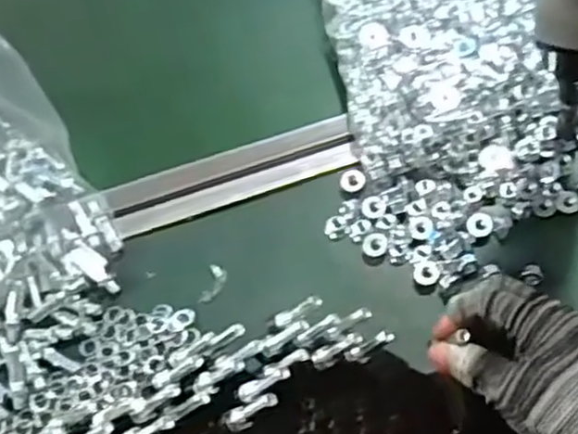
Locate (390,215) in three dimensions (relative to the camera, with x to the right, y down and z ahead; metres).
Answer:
(0.073, -0.001, 0.483)

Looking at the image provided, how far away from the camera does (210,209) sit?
20.34 inches

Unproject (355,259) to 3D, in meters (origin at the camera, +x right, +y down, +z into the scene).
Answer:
(0.048, 0.029, 0.480)

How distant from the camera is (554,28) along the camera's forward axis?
0.352 meters

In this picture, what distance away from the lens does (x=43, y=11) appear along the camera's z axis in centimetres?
72.0

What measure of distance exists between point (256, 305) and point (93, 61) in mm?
311

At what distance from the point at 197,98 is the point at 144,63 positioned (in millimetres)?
75

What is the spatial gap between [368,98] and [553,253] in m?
0.167

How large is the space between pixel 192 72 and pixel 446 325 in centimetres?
36.1

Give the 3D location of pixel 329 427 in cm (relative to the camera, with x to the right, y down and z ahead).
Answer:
(2.6, 11.9, 40.5)

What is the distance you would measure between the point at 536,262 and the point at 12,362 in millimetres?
340

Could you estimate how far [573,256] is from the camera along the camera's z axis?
451 millimetres

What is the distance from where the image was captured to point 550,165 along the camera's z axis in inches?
18.54

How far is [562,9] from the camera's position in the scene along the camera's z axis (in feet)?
1.119

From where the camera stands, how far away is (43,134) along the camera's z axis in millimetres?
544

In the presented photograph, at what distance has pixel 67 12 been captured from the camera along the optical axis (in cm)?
72.1

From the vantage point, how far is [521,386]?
362 millimetres
